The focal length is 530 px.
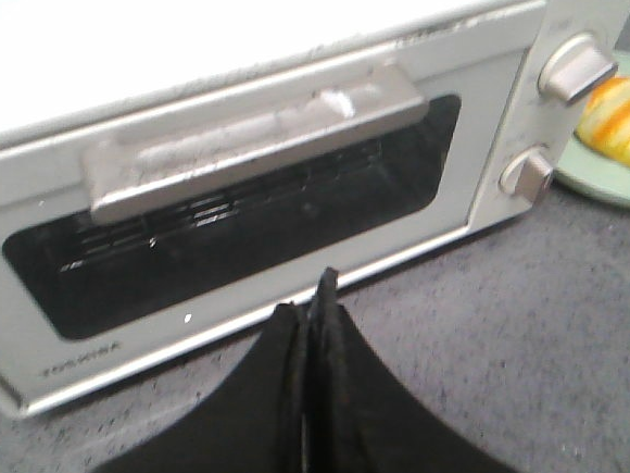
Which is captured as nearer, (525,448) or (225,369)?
(525,448)

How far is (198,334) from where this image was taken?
0.31 meters

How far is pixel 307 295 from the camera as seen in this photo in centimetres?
33.0

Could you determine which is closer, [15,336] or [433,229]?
[15,336]

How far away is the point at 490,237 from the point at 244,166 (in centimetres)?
26.4

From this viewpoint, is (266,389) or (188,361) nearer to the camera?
(266,389)

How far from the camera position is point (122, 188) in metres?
0.18

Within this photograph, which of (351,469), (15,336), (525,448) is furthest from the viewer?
(525,448)

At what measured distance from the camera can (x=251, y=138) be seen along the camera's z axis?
19.9 centimetres

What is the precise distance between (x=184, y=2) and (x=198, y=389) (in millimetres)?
220

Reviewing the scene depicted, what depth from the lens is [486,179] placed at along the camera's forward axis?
342 millimetres

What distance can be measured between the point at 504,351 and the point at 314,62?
23.1 centimetres

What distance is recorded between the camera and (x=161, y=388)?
1.085ft

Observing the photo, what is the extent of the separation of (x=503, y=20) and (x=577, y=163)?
25.4 centimetres

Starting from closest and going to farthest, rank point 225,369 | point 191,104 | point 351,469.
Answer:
1. point 351,469
2. point 191,104
3. point 225,369

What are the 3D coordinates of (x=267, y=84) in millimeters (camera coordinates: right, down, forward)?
(-18, -58, 201)

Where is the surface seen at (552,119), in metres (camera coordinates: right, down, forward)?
(0.143, -0.071, 0.320)

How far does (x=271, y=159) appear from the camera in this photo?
7.86 inches

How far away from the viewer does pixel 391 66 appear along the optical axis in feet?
0.74

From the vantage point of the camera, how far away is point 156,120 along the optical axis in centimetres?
19.1

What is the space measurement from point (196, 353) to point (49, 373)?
0.292ft

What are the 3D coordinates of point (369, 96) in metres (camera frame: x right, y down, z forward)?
(0.022, -0.057, 0.214)

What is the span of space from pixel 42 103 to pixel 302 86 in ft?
0.30
